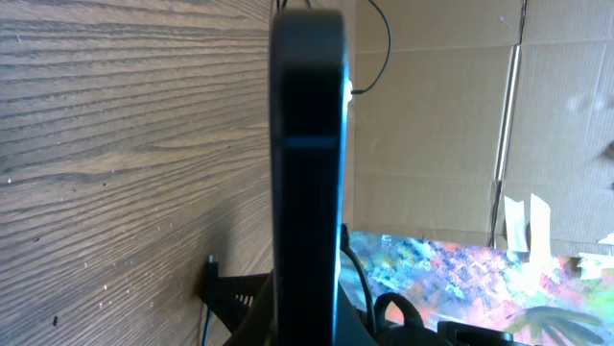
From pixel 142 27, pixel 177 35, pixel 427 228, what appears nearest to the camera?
pixel 142 27

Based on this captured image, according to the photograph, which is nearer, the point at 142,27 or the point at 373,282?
the point at 142,27

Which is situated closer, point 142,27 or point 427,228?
point 142,27

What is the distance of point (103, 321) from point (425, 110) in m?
0.917

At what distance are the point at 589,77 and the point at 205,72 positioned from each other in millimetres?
971

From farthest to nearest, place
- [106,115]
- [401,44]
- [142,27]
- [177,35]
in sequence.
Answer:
[401,44]
[177,35]
[142,27]
[106,115]

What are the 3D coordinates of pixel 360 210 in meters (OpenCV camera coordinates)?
(0.181, 0.128, 1.079)

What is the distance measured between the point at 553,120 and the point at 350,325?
103.0 cm

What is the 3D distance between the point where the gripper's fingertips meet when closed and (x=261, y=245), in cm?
32.7

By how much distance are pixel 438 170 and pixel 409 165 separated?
0.089 m

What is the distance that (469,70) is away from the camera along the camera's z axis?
33.98 inches

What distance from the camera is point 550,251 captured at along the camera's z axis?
0.924 metres

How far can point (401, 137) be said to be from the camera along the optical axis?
3.178ft

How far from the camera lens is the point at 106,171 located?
0.194 m

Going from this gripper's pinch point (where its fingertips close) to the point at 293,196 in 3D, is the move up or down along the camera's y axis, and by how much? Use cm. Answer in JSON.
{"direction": "up", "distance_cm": 3.0}

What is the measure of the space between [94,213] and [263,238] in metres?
0.246

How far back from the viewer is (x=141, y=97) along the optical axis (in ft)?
0.709

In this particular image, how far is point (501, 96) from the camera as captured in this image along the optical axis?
0.857 metres

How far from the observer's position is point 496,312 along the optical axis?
3.363 ft

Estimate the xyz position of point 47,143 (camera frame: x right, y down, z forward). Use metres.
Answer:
(-0.136, -0.016, 0.162)

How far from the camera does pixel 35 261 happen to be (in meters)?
0.160

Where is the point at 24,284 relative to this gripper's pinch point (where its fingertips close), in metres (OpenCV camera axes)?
(-0.142, 0.022, 0.060)

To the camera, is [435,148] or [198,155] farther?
[435,148]

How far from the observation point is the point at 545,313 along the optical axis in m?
0.978

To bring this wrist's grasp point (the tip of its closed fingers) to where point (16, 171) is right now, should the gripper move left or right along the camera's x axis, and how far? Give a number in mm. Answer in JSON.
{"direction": "left", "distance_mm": 140}

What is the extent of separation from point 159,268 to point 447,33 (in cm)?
91.8

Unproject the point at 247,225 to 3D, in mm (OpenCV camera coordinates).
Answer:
(-71, 62, 373)
